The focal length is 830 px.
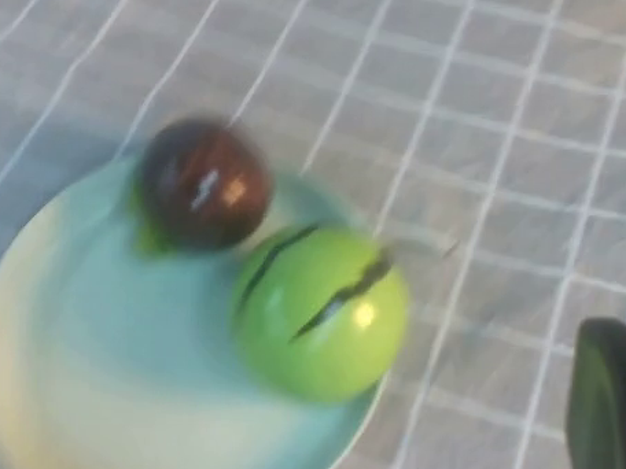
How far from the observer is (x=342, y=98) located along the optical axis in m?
0.494

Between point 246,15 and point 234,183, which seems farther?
point 246,15

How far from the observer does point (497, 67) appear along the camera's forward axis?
513 millimetres

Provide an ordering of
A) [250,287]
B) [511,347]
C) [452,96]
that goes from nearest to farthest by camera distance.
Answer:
[250,287], [511,347], [452,96]

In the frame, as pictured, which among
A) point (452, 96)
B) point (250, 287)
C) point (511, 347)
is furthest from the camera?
point (452, 96)

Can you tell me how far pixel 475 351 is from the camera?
0.413m

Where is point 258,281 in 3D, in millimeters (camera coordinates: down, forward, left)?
(21, 361, 24)

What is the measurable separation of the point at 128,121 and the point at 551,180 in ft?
0.795

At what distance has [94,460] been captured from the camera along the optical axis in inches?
14.61

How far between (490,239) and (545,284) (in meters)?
0.037

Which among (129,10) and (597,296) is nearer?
(597,296)

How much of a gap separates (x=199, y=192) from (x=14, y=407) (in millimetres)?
126

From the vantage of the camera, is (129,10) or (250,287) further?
(129,10)

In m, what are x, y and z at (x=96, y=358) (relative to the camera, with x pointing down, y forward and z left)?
(0.059, 0.398, 0.102)

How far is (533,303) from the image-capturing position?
42.9 cm

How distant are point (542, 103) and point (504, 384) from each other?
185 millimetres

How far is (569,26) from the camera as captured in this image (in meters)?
0.534

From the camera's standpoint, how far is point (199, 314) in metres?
0.413

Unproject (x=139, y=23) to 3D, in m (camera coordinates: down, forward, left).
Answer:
(-0.129, 0.514, 0.106)

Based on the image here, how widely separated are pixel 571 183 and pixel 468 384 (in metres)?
0.142

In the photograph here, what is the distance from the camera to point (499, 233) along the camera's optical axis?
45.1cm

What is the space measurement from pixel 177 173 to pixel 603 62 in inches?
11.31

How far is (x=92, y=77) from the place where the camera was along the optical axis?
1.610 feet
